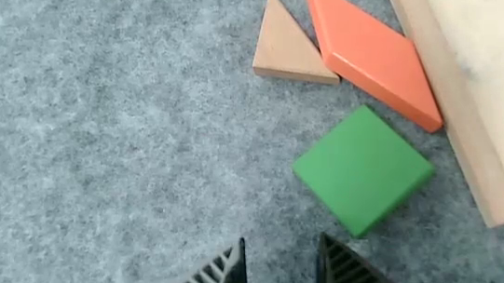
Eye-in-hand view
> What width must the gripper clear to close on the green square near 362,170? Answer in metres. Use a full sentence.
To fit around the green square near 362,170, the fingers should spread 0.033 metres.
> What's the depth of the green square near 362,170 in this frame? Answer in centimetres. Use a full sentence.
The camera sees the green square near 362,170 at a depth of 13.6 centimetres.
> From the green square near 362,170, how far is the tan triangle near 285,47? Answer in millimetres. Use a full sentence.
Measured in 3D, the distance from the green square near 362,170 to the tan triangle near 285,47 is 55 millimetres.
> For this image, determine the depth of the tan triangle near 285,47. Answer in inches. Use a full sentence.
In this image, the depth of the tan triangle near 285,47 is roughly 6.1 inches.
